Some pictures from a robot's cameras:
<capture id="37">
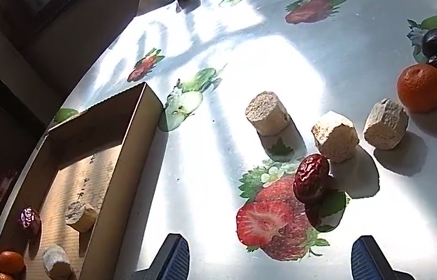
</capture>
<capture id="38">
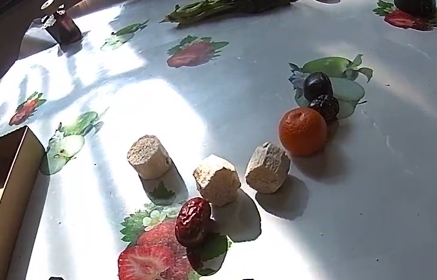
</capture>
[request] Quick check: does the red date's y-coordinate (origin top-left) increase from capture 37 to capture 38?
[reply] yes
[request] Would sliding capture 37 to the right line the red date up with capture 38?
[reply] no
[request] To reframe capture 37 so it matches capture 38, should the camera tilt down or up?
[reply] up
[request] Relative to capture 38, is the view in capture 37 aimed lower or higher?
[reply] lower
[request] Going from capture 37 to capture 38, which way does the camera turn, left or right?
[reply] right
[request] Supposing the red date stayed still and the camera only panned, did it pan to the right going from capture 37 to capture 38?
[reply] yes
